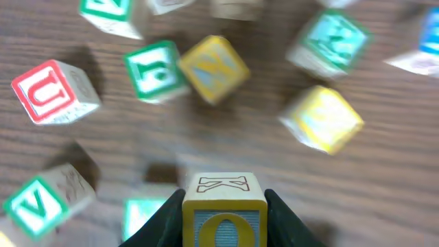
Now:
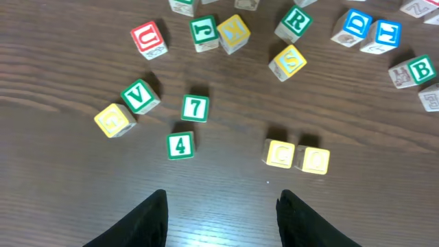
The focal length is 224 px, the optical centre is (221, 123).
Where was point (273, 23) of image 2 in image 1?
[286, 41]
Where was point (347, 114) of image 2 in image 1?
[420, 192]
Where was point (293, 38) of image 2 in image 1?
[326, 68]
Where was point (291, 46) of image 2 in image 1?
[326, 89]
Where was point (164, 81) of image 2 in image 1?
[100, 158]
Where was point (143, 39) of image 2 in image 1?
[37, 97]
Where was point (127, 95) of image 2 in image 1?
[17, 206]
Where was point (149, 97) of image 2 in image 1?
[57, 206]
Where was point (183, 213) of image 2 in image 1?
out of view
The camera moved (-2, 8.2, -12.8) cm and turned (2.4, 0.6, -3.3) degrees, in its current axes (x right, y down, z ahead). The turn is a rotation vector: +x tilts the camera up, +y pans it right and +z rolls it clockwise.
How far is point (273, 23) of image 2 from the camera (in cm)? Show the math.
Same point in image 1: (286, 41)
Lens distortion: small
With the camera's turn undone = (286, 41) rotated by (-2.4, -0.6, 3.3) degrees = (287, 55)
Disparity in y = 55 − 23 = 32 px
Pixels from centre = 55 − 123 = -68 px
Depth = (focal length × move down − pixels from centre × move ahead) ÷ disparity = (224 × 8.2 − (-68) × (-12.8)) ÷ 32 = (1836.8 − 870.4) ÷ 32 = 966.4 ÷ 32 = 30.2 cm
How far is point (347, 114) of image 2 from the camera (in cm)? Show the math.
Same point in image 1: (420, 192)
Lens distortion: small
With the camera's turn undone = (420, 192) rotated by (-2.4, -0.6, 3.3) degrees = (414, 213)
Disparity in y = 213 − 114 = 99 px
Pixels from centre = 213 − 123 = 90 px
Depth = (focal length × move down − pixels from centre × move ahead) ÷ disparity = (224 × 8.2 − 90 × (-12.8)) ÷ 99 = (1836.8 − (-1152)) ÷ 99 = 2988.8 ÷ 99 = 30.2 cm
